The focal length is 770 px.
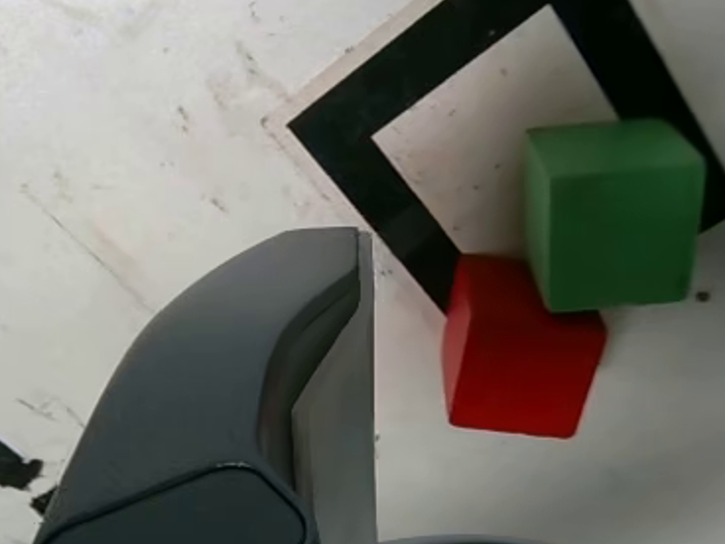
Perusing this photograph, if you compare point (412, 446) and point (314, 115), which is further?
point (412, 446)

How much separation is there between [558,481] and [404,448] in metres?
0.063

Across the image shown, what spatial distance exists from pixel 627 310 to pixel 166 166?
15.9 cm

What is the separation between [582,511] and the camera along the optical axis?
12.08 inches

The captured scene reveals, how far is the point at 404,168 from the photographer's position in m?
0.241

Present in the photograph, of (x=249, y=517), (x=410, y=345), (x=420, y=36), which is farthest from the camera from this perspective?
(x=410, y=345)

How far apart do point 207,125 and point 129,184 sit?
0.033 meters

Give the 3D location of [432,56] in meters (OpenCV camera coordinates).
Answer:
(0.020, -0.061, 0.225)

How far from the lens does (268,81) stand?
22.9 cm

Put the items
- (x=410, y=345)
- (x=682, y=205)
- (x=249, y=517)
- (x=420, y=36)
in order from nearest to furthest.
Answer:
(x=249, y=517), (x=682, y=205), (x=420, y=36), (x=410, y=345)

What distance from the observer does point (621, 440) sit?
0.948 feet

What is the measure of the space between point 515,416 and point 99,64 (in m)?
0.162

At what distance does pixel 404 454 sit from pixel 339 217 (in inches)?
4.00

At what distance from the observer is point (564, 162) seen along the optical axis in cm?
20.6

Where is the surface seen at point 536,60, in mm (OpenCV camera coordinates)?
(50, -60, 225)

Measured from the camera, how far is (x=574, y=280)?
211 mm

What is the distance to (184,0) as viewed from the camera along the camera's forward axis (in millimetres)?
219

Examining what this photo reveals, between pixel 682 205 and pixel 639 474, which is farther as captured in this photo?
pixel 639 474

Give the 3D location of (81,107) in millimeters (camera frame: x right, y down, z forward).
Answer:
(-85, -49, 234)

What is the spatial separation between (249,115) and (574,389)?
4.99 inches

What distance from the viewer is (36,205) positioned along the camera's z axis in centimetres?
24.9

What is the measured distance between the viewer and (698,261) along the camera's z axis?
9.98 inches
